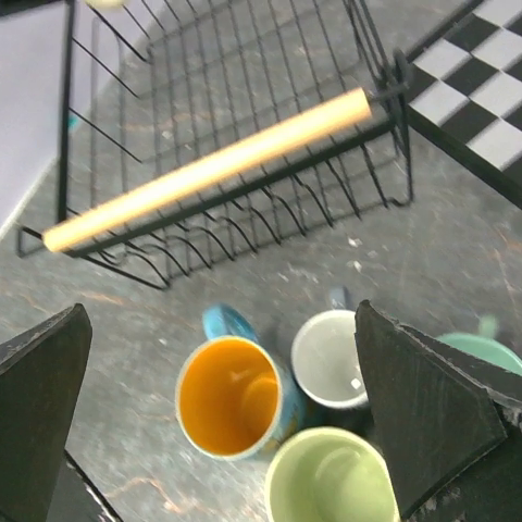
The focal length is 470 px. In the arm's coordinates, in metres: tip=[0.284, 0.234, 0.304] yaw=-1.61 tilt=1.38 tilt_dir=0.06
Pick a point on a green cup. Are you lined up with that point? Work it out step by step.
Green cup: pixel (328, 484)
Going straight down, the gripper lands at: (385, 428)
Gap right in the picture ≈ -0.048 m
Gap up in the picture ≈ -0.042 m
Picture right, in the arm's axes = (cos(yaw), sin(yaw)) = (cos(-1.61), sin(-1.61)) = (-0.039, -0.999)
Picture up, in the arm's axes = (-sin(yaw), cos(yaw)) = (0.999, -0.039)
Move = gap right * picture right + gap up * picture up = -0.048 * (-0.039, -0.999) + (-0.042) * (0.999, -0.039) = (-0.040, 0.050) m
New position = tip + move = (0.284, 0.234) + (-0.040, 0.050) = (0.244, 0.284) m
Length of the move = sqrt((-0.040)^2 + 0.050^2) = 0.064 m
Lined up (within 0.02 m)? 0.064 >= 0.02, so no
